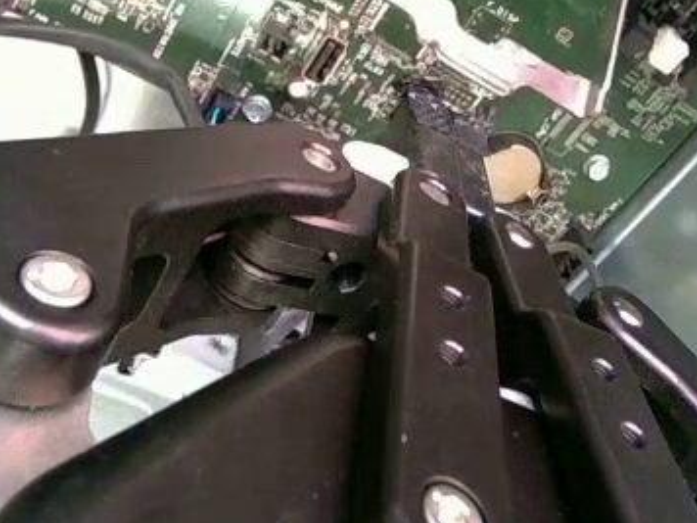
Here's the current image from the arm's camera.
The surface at (106, 16) sits 7.9 inches from the camera.
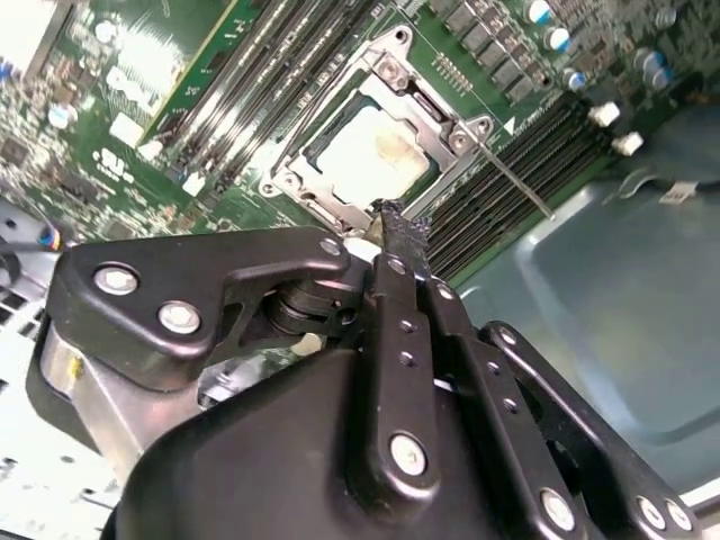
The surface at (450, 263) sits 9.9 inches from the camera.
